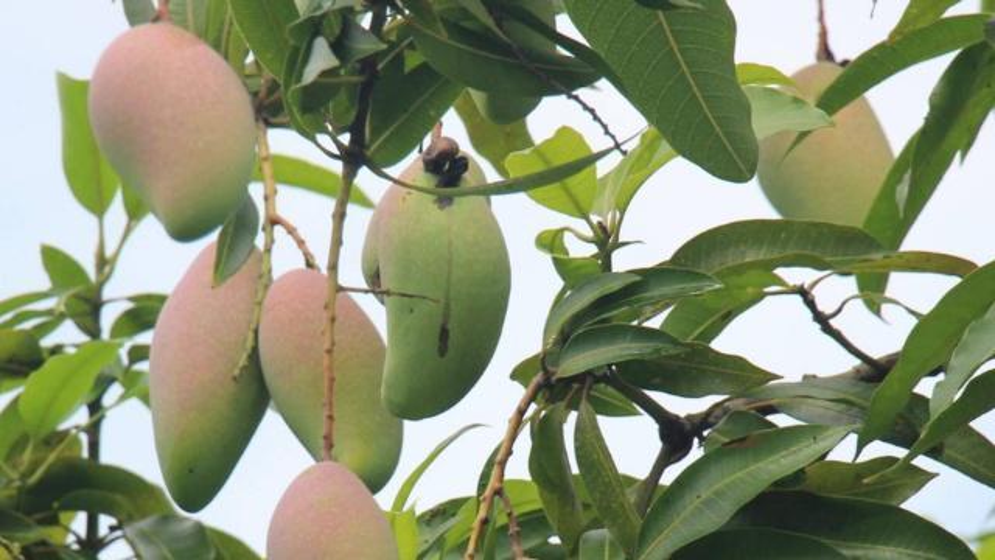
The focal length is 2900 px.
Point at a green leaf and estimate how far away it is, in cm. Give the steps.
Location: (518, 181)
Edges: (404, 187), (613, 150)
Size in the image = √((613 - 404)² + (187 - 150)²) = 212 px
Physical size ≈ 9.6 cm
Distance from the camera = focal length × physical size / size in the image = 2900 × 9.6 / 212 = 131.3 cm
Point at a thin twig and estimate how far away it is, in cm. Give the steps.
Location: (835, 330)
Edges: (793, 288), (883, 372)
Size in the image = √((883 - 793)² + (372 - 288)²) = 123 px
Physical size ≈ 6.4 cm
Distance from the camera = focal length × physical size / size in the image = 2900 × 6.4 / 123 = 150.9 cm
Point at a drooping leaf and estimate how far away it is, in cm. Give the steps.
Location: (775, 246)
Edges: (670, 257), (879, 243)
Size in the image = √((879 - 670)² + (257 - 243)²) = 209 px
Physical size ≈ 10.7 cm
Distance from the camera = focal length × physical size / size in the image = 2900 × 10.7 / 209 = 148.5 cm
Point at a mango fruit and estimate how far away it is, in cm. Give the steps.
Location: (205, 380)
Edges: (193, 511), (212, 243)
Size in the image = √((212 - 193)² + (511 - 243)²) = 269 px
Physical size ≈ 12.8 cm
Distance from the camera = focal length × physical size / size in the image = 2900 × 12.8 / 269 = 138.0 cm
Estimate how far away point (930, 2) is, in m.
1.548
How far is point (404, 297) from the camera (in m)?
1.342
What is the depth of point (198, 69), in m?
1.365
